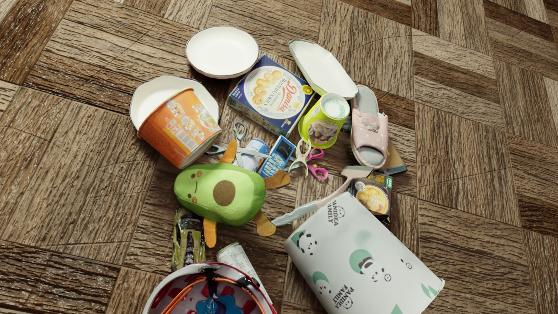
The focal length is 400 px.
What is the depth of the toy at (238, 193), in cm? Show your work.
Endpoints: (203, 229), (290, 177)
Real size: about 20.9 cm
Size in the image = sqrt((290 - 203)^2 + (229 - 177)^2) = 101 px
Depth = focal length * real size / size in the image = 400 * 20.9 / 101 = 82.8 cm
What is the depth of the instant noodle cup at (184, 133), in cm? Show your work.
Endpoints: (155, 149), (203, 104)
Real size: about 13.6 cm
Size in the image = sqrt((203 - 155)^2 + (149 - 104)^2) = 66 px
Depth = focal length * real size / size in the image = 400 * 13.6 / 66 = 82.4 cm
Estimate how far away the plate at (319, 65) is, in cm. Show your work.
Endpoints: (301, 39), (346, 100)
Real size: about 21.0 cm
Size in the image = sqrt((346 - 301)^2 + (100 - 39)^2) = 76 px
Depth = focal length * real size / size in the image = 400 * 21.0 / 76 = 110.5 cm
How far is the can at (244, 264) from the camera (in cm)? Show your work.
Endpoints: (216, 258), (272, 303)
Real size: about 14.6 cm
Size in the image = sqrt((272 - 216)^2 + (303 - 258)^2) = 72 px
Depth = focal length * real size / size in the image = 400 * 14.6 / 72 = 81.1 cm
